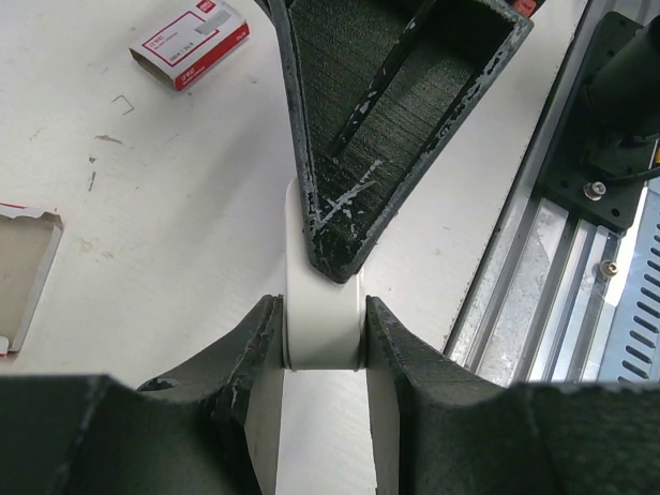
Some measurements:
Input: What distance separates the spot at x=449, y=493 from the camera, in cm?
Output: 5.6 cm
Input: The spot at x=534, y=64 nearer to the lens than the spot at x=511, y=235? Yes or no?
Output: No
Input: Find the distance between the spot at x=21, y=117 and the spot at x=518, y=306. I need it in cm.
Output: 32.0 cm
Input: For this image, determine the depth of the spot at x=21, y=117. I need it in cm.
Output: 24.6 cm
